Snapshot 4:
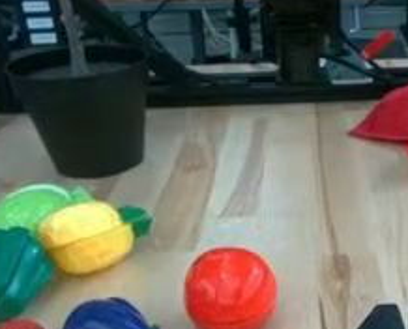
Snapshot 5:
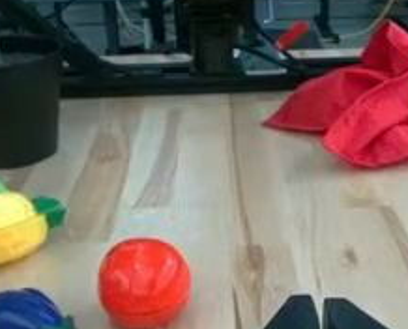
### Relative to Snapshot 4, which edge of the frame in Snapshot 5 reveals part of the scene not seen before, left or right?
right

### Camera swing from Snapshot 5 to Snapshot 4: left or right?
left

